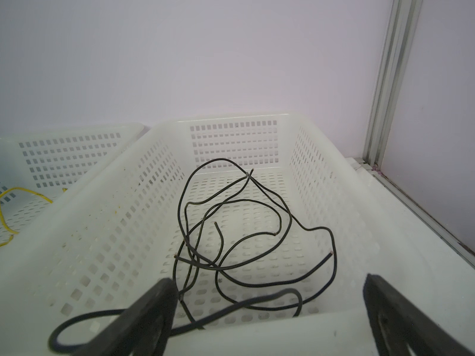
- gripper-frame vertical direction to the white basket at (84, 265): down
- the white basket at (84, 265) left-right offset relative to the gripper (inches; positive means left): +6
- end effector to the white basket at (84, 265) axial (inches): 2
